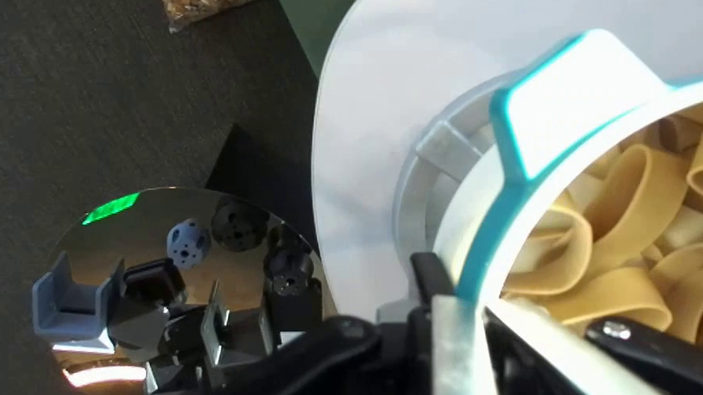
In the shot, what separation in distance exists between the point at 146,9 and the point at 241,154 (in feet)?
1.00

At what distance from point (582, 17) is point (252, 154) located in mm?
867

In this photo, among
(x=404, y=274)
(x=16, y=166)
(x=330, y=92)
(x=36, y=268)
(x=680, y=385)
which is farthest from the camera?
(x=36, y=268)

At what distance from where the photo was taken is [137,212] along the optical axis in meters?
0.80

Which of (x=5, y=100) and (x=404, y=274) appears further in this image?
(x=5, y=100)

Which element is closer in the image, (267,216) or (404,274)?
(404,274)

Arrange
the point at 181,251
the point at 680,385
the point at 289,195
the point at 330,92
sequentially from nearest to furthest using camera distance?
the point at 680,385
the point at 330,92
the point at 181,251
the point at 289,195

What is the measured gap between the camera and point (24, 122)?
108.3 centimetres

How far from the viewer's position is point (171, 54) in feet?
3.44

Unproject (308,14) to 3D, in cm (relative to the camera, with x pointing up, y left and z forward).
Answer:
(20.0, 4.8, 63.9)

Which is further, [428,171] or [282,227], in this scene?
[282,227]

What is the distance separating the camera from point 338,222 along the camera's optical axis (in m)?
0.26

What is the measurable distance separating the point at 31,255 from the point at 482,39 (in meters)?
1.21

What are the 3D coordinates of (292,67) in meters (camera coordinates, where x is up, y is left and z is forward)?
(0.239, 0.109, 1.067)

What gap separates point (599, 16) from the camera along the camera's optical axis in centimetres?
23.8

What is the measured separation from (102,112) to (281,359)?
109.5 centimetres

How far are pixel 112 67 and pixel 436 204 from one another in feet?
3.16

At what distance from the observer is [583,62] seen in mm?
132

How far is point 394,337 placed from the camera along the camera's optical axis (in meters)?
0.13

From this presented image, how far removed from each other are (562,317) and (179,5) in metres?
0.93

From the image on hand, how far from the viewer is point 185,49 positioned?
3.429ft

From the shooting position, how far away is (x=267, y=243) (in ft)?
2.61

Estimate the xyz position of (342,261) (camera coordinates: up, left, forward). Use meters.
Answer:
(-0.030, 0.005, 0.272)
